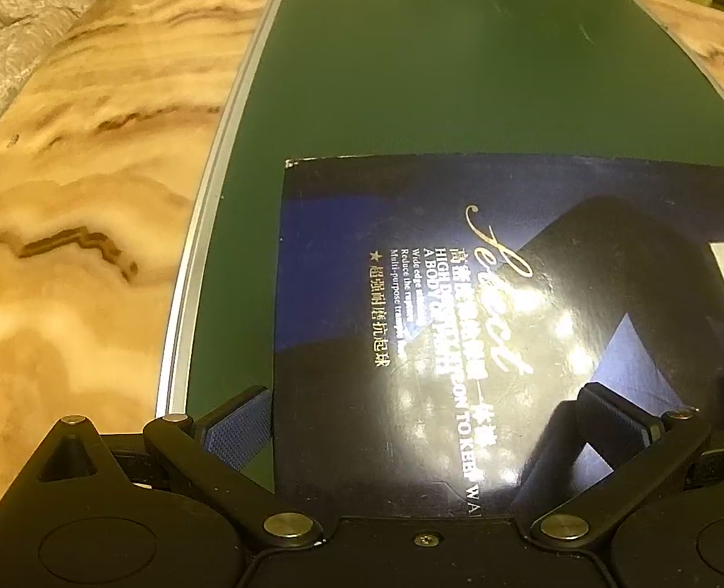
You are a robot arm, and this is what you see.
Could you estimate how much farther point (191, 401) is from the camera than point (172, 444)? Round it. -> 16 cm
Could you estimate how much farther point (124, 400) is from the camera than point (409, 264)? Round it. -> 10 cm
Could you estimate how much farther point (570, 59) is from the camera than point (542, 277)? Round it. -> 28 cm
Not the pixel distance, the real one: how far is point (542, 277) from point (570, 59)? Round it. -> 41 cm
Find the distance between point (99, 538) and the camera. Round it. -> 5 cm
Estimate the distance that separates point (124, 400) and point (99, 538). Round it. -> 23 cm
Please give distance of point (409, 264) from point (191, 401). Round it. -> 16 cm
